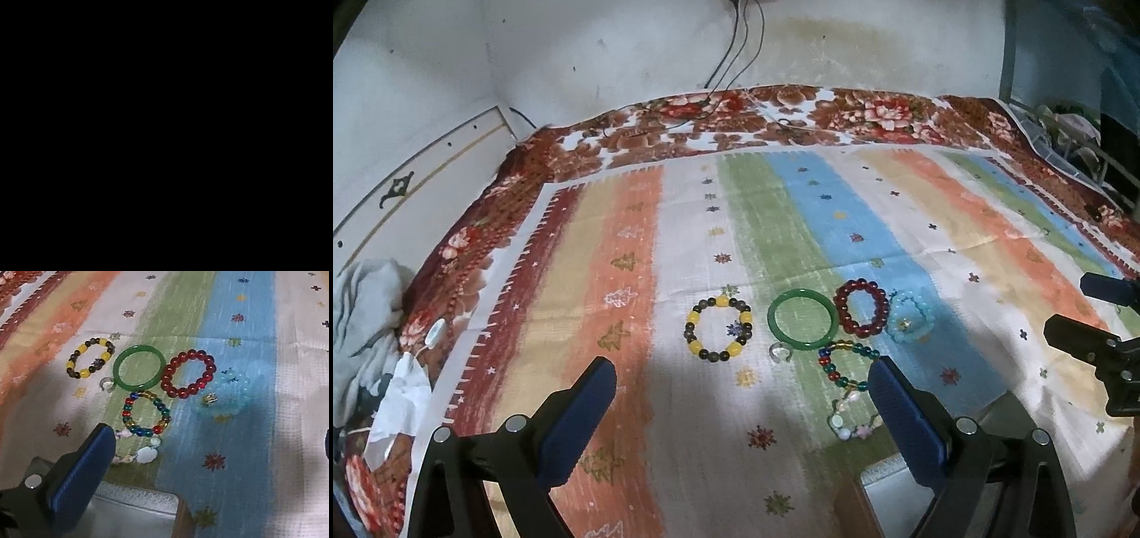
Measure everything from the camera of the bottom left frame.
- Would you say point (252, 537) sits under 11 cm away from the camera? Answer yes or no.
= no
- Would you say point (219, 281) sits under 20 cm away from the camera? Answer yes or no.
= no
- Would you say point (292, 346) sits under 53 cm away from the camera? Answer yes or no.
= yes
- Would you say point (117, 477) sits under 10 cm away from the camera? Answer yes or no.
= no
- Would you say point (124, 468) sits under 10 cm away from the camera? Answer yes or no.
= no
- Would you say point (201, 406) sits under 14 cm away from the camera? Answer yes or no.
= no
